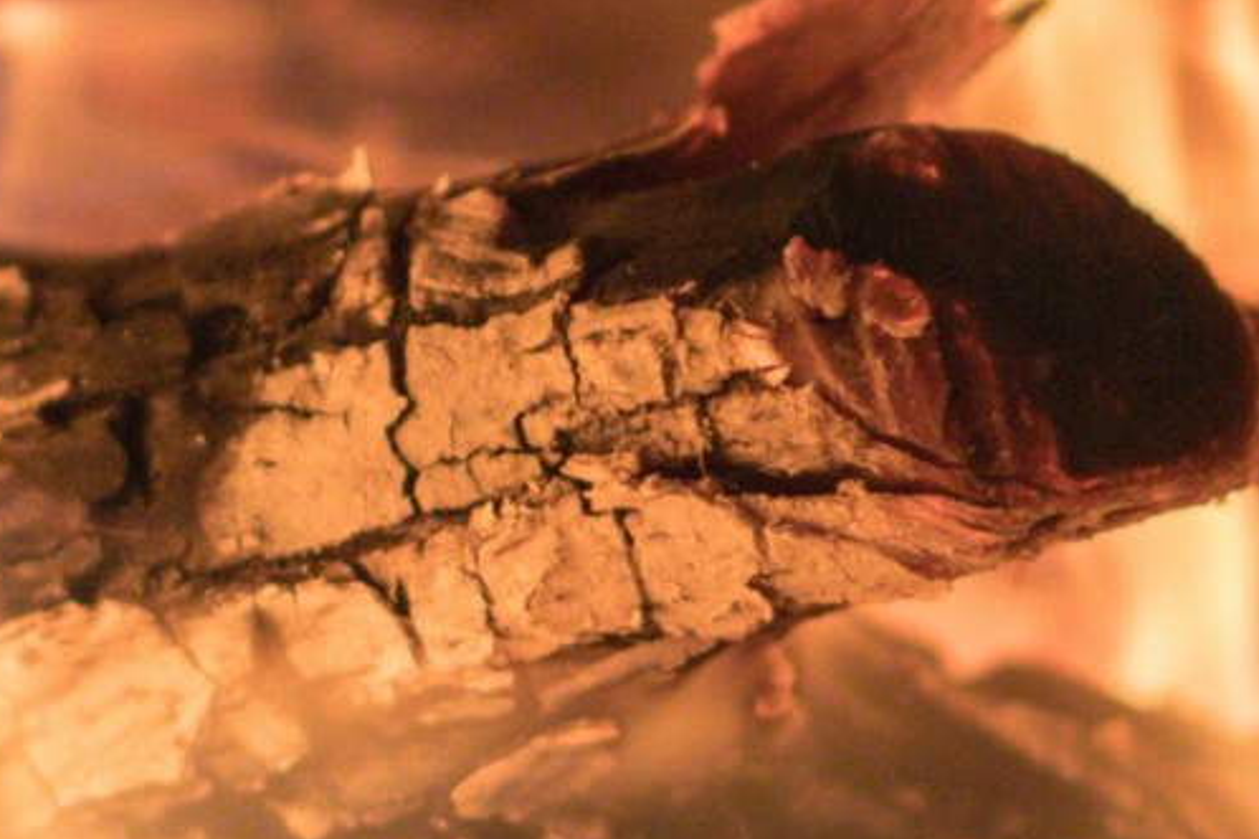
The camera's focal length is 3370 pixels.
Physically, the log end is about 62mm in length.
